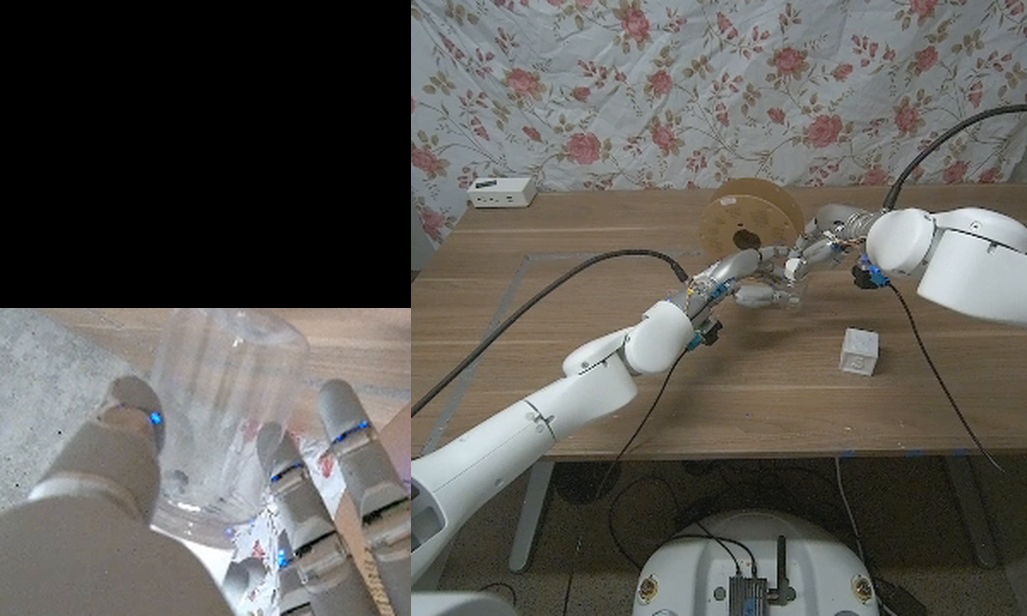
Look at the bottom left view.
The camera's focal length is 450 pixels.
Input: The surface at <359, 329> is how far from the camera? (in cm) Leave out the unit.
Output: 28.8
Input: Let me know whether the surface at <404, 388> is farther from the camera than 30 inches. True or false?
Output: false
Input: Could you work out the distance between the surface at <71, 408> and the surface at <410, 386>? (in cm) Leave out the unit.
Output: 63.5
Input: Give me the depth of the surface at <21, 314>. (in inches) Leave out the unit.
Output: 30.9
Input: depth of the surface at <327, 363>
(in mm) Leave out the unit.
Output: 376
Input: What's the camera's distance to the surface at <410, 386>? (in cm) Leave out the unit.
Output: 33.2
